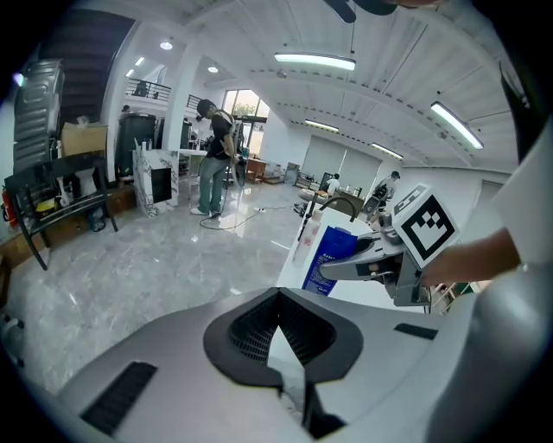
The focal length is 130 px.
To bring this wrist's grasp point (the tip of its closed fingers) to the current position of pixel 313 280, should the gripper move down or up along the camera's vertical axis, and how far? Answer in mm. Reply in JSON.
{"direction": "down", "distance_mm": 45}

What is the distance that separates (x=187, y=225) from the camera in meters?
1.373

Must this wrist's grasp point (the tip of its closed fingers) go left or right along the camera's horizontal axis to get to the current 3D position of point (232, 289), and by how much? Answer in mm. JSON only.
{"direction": "left", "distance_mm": 339}

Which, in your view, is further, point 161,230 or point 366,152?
point 366,152

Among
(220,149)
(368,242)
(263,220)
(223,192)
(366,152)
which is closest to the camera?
(368,242)

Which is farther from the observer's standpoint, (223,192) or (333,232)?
(223,192)

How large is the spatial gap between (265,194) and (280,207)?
32.29 inches

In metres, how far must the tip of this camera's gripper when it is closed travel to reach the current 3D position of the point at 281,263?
1.224

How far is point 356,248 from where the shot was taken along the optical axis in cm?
20.7

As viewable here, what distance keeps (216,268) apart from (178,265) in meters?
0.321

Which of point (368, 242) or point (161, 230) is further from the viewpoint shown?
point (161, 230)

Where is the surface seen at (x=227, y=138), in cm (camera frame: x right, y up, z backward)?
(-53.7, 92.8, -124.1)

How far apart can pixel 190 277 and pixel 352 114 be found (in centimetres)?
470.9

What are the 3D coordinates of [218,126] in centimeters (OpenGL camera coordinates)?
(-64.1, 106.1, -117.3)

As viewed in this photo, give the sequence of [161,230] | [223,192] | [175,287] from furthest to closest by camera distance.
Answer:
[223,192] > [161,230] > [175,287]

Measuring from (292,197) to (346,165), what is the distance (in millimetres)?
2387

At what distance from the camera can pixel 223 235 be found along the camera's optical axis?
1408mm

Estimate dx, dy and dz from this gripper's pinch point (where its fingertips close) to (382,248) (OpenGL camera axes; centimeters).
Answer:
(13.0, 2.0, -3.2)

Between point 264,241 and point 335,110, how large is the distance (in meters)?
4.023

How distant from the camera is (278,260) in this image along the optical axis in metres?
1.304

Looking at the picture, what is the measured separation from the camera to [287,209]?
272.7cm

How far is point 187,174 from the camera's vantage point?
2.239m

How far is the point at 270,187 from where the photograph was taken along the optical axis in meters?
4.246

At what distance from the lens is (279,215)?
2332mm

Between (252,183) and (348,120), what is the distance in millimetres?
3597

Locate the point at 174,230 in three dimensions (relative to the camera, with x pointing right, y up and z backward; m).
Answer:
(-1.118, -0.081, -1.227)

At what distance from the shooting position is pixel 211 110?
112.1 centimetres
